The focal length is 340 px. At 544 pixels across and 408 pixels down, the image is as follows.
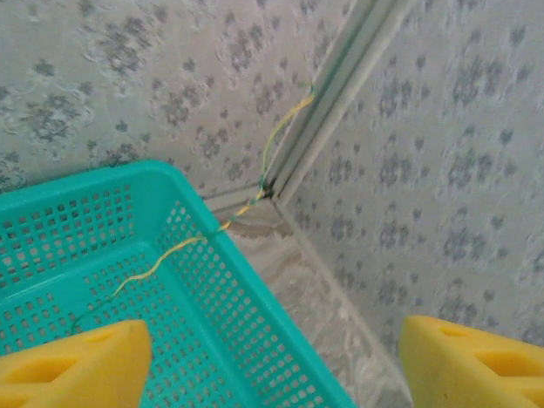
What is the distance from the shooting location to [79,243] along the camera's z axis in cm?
35.6

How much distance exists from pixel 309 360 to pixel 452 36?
13.20 inches

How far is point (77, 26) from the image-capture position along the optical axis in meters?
0.237

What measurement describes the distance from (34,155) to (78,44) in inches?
4.45

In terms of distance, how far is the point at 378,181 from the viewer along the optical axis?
442mm

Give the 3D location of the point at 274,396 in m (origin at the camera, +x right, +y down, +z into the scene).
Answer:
(0.002, 0.191, 0.334)

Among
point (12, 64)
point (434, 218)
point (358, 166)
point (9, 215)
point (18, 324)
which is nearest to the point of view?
point (12, 64)

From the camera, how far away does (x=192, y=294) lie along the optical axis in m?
0.382

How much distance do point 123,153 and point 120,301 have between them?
6.18 inches

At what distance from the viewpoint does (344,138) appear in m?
0.466

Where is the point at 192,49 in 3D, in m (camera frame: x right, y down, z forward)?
(-0.071, -0.138, 0.302)

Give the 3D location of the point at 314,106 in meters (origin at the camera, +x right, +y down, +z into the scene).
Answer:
(0.056, -0.129, 0.452)

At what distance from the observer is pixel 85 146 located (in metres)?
0.320

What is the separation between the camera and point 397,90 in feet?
1.280

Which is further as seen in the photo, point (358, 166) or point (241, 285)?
point (358, 166)

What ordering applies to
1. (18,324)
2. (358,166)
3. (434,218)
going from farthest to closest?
(358,166), (434,218), (18,324)

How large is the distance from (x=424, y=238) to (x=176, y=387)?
0.322 meters

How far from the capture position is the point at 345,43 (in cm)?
39.0

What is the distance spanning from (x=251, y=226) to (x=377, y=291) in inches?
8.07

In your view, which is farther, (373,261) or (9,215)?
(373,261)

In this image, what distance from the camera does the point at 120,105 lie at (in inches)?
12.05

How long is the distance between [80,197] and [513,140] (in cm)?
41.2

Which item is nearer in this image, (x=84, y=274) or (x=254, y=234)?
(x=84, y=274)
